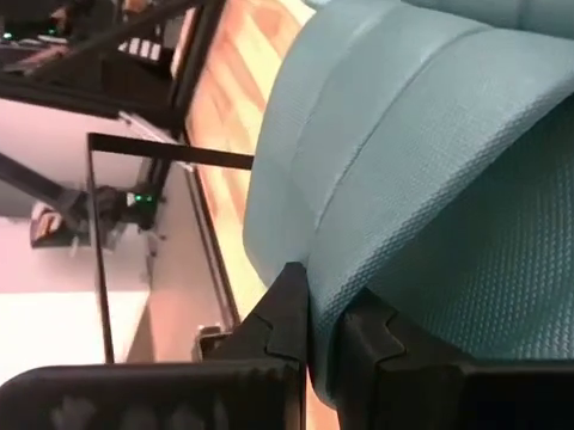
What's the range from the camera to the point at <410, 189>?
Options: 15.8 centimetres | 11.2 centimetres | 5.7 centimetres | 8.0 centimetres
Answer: 8.0 centimetres
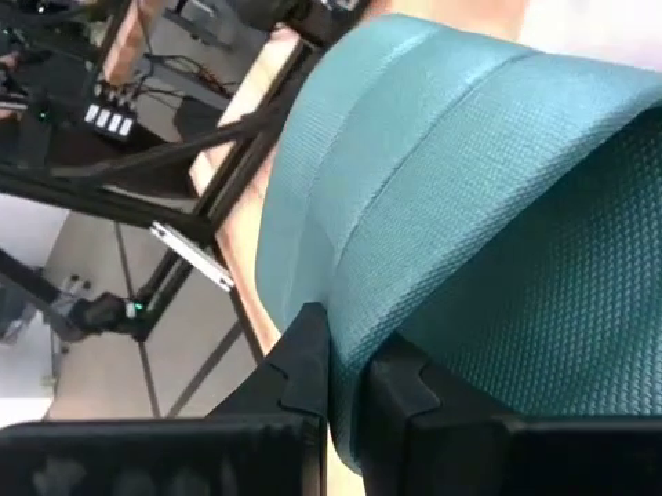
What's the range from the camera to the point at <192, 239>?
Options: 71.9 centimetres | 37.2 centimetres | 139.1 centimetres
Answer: 71.9 centimetres
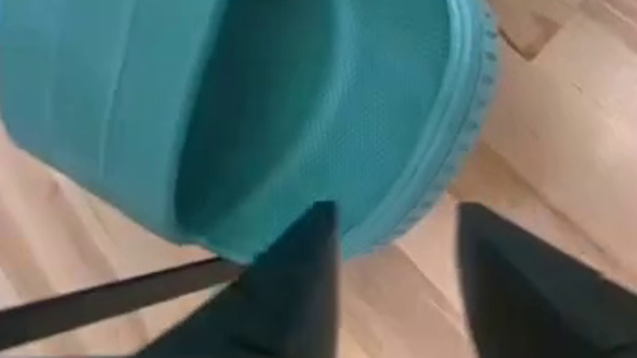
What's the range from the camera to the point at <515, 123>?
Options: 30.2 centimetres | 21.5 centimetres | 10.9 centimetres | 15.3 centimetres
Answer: 21.5 centimetres
